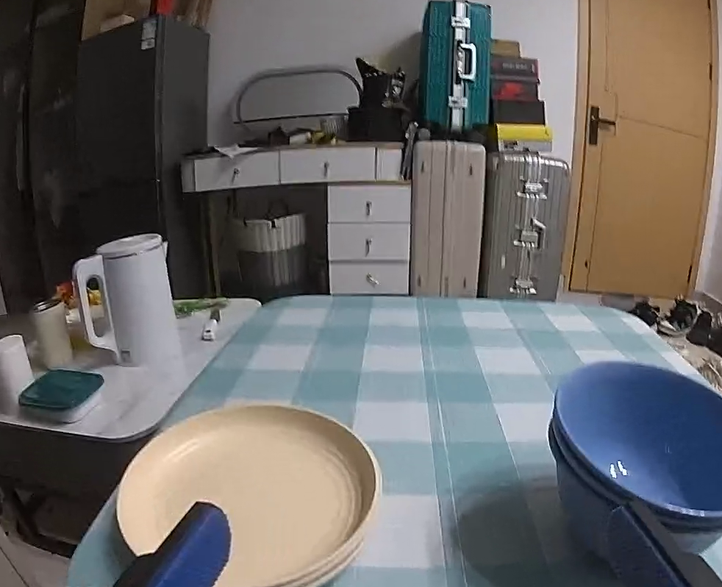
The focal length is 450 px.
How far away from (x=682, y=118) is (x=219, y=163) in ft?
8.04

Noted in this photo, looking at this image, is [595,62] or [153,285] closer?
[153,285]

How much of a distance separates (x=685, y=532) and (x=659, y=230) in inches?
103.00

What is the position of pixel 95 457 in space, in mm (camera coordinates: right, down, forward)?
(-412, 224, 569)

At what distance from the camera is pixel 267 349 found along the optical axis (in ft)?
2.03

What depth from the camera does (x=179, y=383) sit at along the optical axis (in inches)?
27.63

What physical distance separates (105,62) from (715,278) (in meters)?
3.48

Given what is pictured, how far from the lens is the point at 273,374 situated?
21.44 inches

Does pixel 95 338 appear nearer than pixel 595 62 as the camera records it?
Yes

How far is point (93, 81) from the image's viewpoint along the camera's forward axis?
170.0cm

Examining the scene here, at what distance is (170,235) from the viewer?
1.95 m

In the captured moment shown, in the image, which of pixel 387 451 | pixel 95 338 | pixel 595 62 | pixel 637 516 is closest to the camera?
pixel 637 516

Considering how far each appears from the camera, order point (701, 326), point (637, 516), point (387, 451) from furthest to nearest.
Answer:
point (701, 326)
point (387, 451)
point (637, 516)

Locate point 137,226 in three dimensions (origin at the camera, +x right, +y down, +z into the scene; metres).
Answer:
(-1.035, -0.344, 1.903)

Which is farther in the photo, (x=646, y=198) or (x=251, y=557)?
(x=646, y=198)

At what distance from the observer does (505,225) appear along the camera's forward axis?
1807 millimetres

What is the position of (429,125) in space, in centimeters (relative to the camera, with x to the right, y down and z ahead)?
(26.8, -71.5, 179.9)

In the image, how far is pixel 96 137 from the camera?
179.0cm

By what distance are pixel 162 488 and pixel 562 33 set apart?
254.9 cm

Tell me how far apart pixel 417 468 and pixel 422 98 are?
1724 millimetres

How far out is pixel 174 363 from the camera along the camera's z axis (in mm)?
777

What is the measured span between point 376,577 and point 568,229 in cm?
237.3

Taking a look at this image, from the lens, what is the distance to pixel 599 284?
92.61 inches
